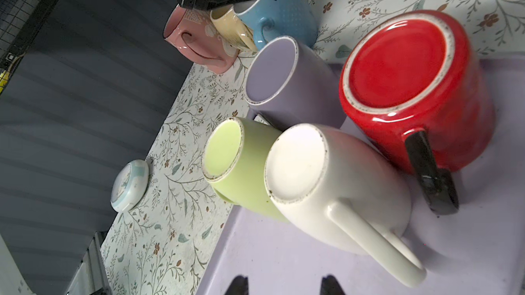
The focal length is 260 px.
Q1. Counting everything to the gripper's right as seen by the camera, is the red mug @ (413, 92) one of the things counted?
A1. yes

Q2. From the camera's perspective, if the gripper moves sideways to knock the red mug @ (413, 92) aside, is the gripper side farthest from the red mug @ (413, 92) its left or right?
A2. left

Q3. If the pink mug @ (190, 32) were nudged slightly leftward in the image, would it get farther sideways from the lilac mug @ (291, 80)?
A3. yes

Q4. If the image is revealed gradually from the bottom up, which of the lilac mug @ (291, 80) or the white mug @ (335, 188) appears last?
A4. the lilac mug

Q5. If only the gripper can be moved, which way, left or right, should it go in the camera image to line up with the pink mug @ (190, 32)?
A5. left

